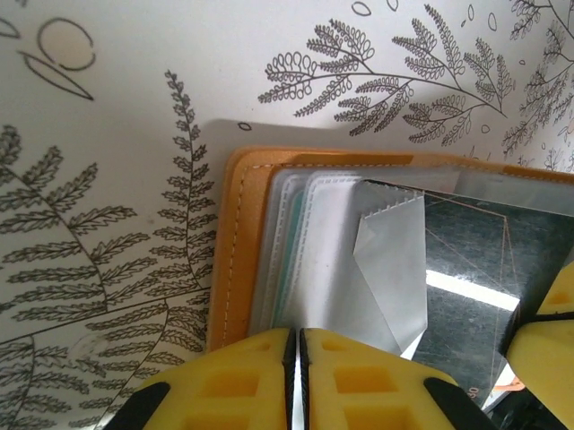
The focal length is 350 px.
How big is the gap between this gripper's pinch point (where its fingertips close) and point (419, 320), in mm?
36

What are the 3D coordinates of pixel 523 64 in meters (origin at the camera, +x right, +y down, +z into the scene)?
(0.088, -0.057, 0.130)

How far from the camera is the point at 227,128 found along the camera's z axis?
7.3 centimetres

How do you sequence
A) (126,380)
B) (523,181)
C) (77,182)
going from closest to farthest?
(77,182) → (126,380) → (523,181)

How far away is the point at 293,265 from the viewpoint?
0.082 meters

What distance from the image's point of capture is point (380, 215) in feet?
0.289

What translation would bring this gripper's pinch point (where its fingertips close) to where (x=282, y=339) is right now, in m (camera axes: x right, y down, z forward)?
(-0.004, -0.006, -0.014)

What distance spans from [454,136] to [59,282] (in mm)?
122

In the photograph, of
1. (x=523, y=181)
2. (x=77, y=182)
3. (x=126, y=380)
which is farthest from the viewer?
(x=523, y=181)

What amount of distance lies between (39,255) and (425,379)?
72mm

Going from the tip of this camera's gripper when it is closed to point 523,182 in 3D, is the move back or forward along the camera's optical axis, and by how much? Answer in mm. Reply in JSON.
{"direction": "forward", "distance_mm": 26}

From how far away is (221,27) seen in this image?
6.5 centimetres

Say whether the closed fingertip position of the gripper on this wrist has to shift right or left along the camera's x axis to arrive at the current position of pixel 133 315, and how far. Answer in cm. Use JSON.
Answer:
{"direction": "left", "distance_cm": 3.6}

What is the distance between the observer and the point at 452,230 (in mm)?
89

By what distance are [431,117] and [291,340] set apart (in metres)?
0.080

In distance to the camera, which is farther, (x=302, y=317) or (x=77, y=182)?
(x=302, y=317)

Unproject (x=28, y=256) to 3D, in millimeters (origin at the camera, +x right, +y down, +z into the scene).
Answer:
(-46, 7, 61)

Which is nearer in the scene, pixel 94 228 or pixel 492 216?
pixel 94 228

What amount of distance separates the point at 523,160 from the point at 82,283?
0.180 metres

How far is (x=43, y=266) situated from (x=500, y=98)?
150mm

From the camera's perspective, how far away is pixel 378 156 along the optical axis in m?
0.092

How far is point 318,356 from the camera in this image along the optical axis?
0.072m

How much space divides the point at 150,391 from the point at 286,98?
0.064 meters

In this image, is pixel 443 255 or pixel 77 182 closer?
pixel 77 182

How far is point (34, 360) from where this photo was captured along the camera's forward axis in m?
0.068

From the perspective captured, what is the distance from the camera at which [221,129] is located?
72mm

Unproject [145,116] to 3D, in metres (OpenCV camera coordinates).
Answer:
(-0.026, -0.018, 0.063)
